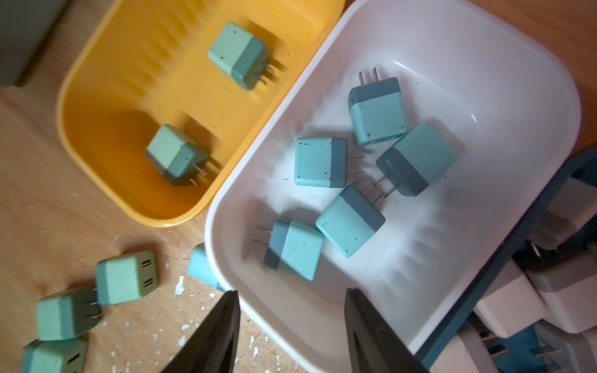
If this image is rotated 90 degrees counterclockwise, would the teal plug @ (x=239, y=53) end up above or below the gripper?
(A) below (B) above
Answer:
(A) below
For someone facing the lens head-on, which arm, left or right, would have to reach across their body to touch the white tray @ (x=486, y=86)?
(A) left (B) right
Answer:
(B) right
